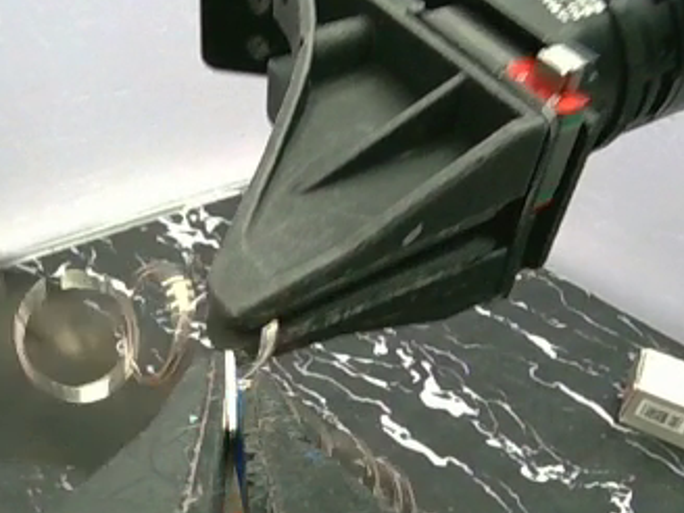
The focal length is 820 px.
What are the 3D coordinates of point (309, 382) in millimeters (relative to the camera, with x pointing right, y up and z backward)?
(-23, -86, -554)

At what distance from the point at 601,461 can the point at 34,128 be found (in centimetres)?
46.6

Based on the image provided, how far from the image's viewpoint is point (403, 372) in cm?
58.8

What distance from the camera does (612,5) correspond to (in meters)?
0.229

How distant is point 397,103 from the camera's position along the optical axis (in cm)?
20.9

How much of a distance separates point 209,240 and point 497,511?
0.613 m

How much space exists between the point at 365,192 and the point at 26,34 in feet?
1.516

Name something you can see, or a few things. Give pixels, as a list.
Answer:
- rings (76, 340)

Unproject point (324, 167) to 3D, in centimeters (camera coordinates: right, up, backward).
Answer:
(-0.4, 2.0, -19.0)

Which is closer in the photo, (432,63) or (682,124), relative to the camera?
(432,63)

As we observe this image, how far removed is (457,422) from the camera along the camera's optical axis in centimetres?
55.3

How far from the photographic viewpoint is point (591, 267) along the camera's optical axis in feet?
2.531

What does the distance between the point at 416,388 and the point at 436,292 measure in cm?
38.1

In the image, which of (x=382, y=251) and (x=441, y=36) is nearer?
(x=382, y=251)

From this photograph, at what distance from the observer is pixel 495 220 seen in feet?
0.672

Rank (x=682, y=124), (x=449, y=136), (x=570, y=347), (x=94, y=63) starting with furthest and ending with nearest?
(x=682, y=124) > (x=570, y=347) > (x=94, y=63) > (x=449, y=136)

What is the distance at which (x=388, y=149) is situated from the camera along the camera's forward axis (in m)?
0.193

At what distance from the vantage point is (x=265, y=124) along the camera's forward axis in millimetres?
805
